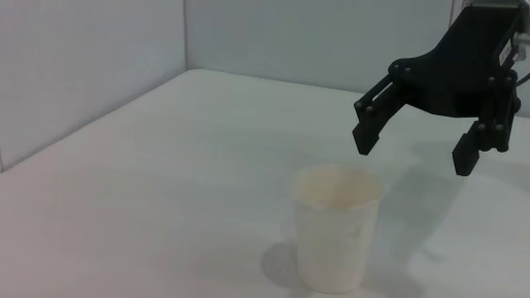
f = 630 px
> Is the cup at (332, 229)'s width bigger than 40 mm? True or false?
true
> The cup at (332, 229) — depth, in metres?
I'd say 0.457 m.
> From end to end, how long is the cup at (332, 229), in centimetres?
It measures roughly 10.0 cm.
